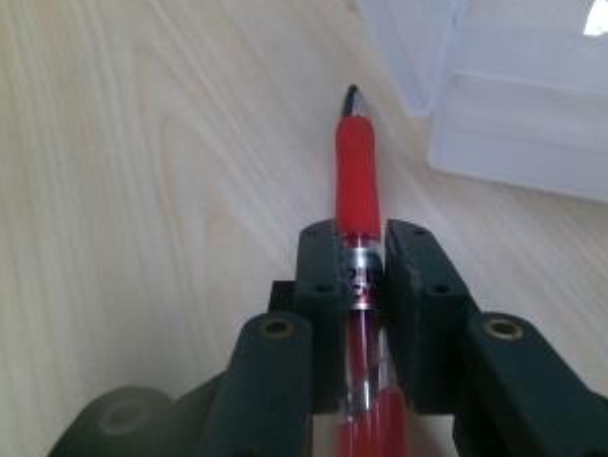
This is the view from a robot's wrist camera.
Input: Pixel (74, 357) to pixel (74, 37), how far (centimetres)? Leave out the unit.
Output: 13.0
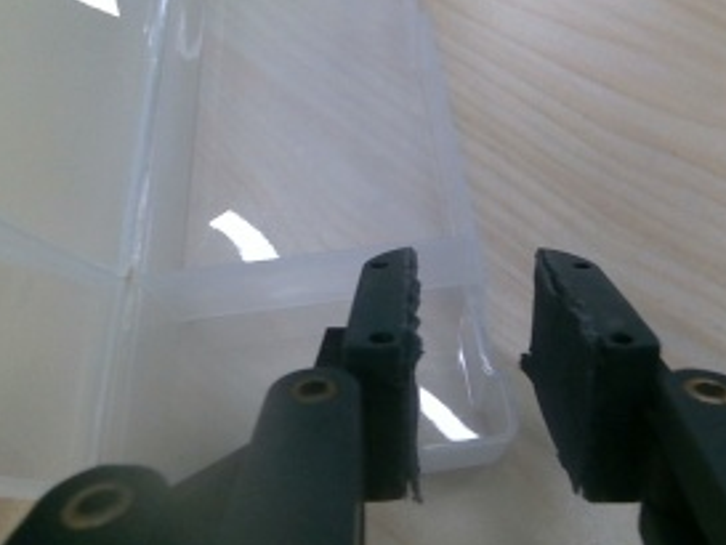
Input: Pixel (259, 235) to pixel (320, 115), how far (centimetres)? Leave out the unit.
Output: 4.3
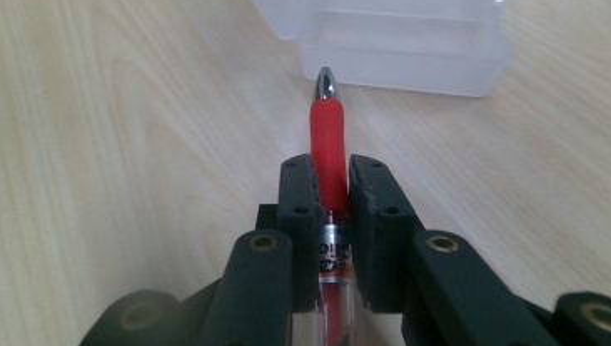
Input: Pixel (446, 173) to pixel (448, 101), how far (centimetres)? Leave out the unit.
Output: 3.1
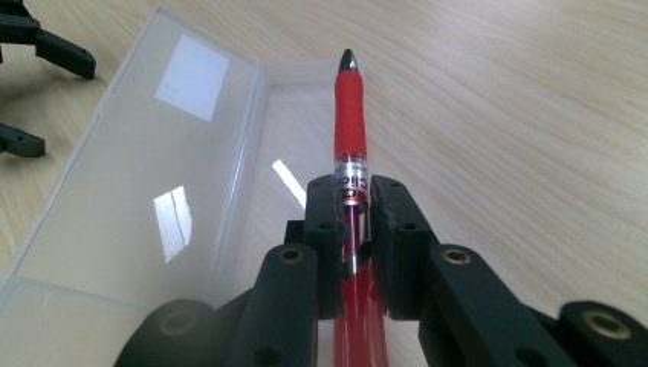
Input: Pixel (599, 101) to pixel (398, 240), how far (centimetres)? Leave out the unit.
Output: 21.8
